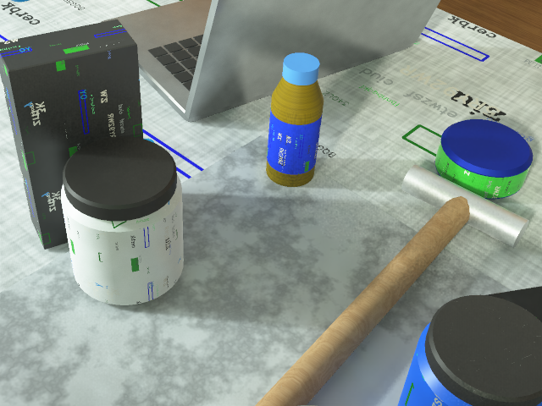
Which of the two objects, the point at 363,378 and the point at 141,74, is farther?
the point at 141,74

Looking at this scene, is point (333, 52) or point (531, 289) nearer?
point (531, 289)

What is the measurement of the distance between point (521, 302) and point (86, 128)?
1.128ft

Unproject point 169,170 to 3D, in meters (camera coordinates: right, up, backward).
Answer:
(-0.072, 0.023, -0.528)

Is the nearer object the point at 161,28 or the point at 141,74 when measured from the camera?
the point at 141,74

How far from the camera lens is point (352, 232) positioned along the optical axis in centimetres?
64.3

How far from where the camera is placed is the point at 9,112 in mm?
547

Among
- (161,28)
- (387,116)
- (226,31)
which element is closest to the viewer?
(226,31)

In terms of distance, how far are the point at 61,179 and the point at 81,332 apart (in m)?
0.117

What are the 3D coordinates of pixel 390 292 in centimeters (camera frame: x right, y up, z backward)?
(9.1, -6.8, -56.4)

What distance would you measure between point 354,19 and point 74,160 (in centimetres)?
35.1

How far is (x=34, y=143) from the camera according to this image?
1.755 ft

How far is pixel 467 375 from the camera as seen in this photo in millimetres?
421

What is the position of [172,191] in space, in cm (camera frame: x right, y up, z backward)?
(-6.9, 0.8, -52.5)

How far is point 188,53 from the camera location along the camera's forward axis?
81.6cm

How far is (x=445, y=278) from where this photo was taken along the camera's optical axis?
2.000ft

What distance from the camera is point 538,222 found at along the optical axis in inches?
26.33

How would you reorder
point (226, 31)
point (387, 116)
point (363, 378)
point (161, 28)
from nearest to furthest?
point (363, 378), point (226, 31), point (387, 116), point (161, 28)

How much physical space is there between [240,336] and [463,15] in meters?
2.383

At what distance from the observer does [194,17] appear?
878 mm

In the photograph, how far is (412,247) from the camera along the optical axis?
1.963 ft

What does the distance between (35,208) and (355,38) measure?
38.7cm

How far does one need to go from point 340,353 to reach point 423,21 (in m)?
0.463
